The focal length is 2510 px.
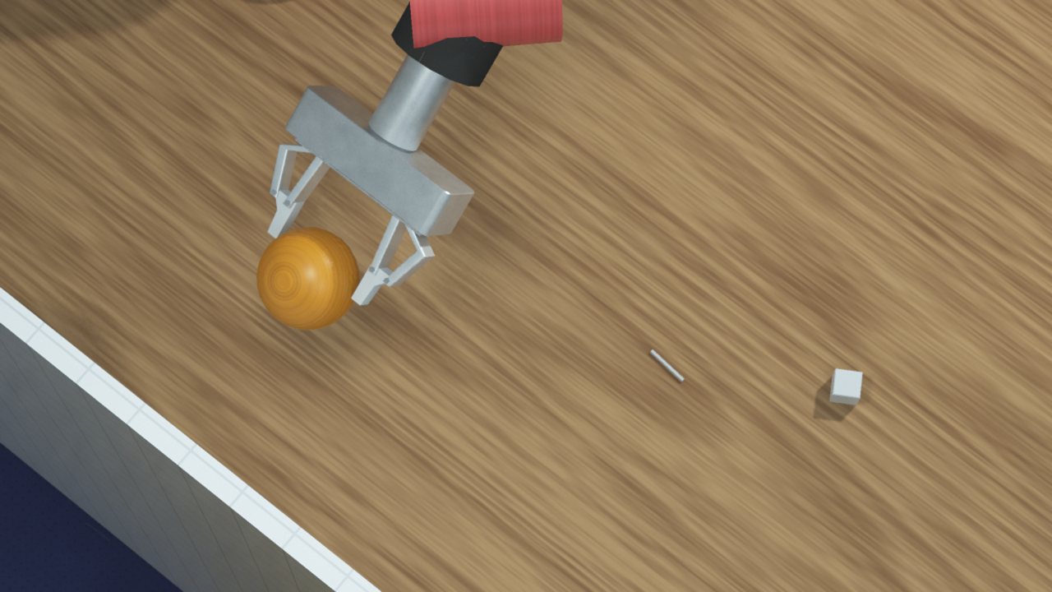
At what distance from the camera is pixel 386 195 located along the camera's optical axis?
187.6 centimetres

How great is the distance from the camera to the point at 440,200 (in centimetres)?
185.7

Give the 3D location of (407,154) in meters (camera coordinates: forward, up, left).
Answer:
(1.885, 0.107, 0.089)

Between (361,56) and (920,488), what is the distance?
619 millimetres

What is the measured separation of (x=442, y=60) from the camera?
1837 millimetres

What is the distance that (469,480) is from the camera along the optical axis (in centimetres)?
210.7

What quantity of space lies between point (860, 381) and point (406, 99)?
496 millimetres

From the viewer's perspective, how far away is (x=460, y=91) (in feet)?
7.271

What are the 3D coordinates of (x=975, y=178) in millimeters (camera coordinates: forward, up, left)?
(2194, 103, -394)

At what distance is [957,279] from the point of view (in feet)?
7.104

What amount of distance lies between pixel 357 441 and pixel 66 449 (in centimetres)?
32.4

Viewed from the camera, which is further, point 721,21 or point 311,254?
point 721,21

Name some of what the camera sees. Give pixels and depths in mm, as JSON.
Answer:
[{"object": "block", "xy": [846, 386], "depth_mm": 2111}]

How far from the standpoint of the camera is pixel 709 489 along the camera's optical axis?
210.6cm

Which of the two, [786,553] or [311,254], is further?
[786,553]

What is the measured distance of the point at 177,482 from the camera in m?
1.896

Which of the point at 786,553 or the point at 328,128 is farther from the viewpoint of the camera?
the point at 786,553

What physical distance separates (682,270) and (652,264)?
2.7 cm
